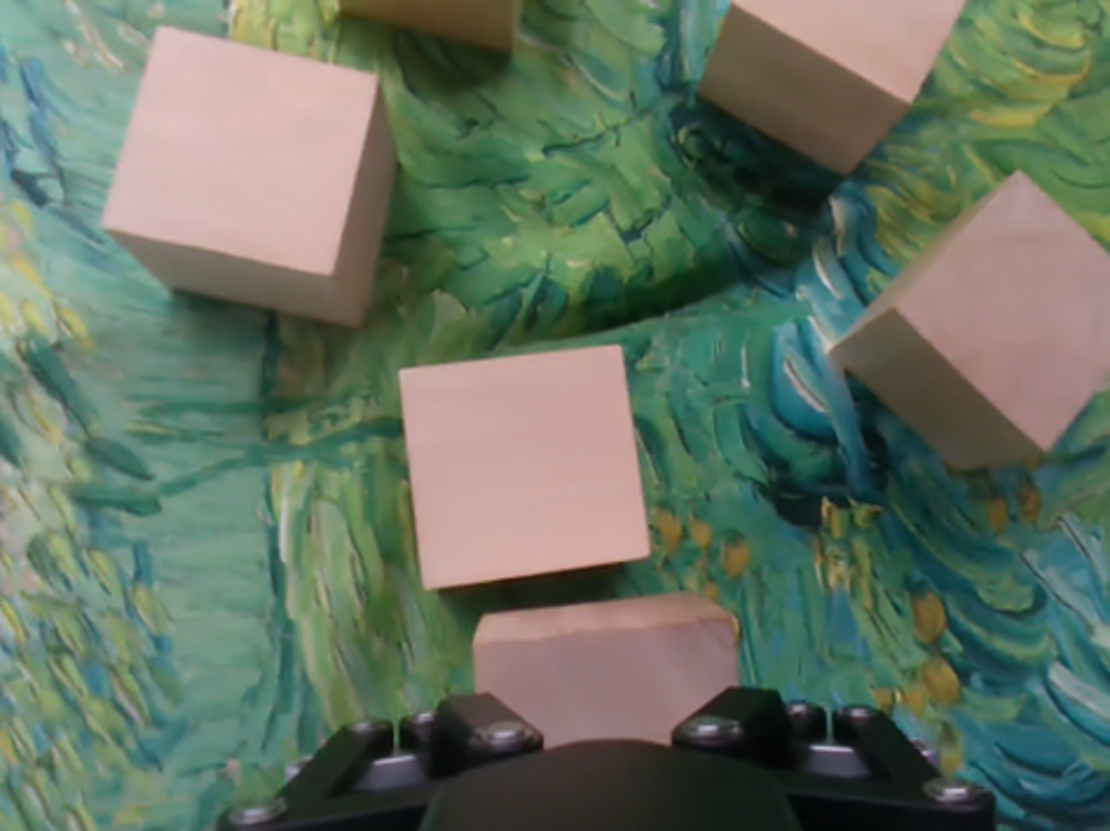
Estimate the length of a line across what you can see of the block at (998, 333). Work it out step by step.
Real size: about 7.8 cm
Edges: (913, 428), (1088, 236)
Apparent size = sqrt((1088 - 913)^2 + (428 - 236)^2) = 260 px
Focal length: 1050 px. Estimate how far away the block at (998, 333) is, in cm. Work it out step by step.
Distance from the camera = focal length * real size / apparent size = 1050 * 7.8 / 260 = 31.5 cm
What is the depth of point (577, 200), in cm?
34.2
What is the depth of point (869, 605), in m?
0.343
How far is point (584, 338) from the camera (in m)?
0.345
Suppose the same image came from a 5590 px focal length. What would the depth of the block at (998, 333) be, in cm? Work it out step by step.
Distance from the camera = focal length * real size / apparent size = 5590 * 7.8 / 260 = 167.7 cm
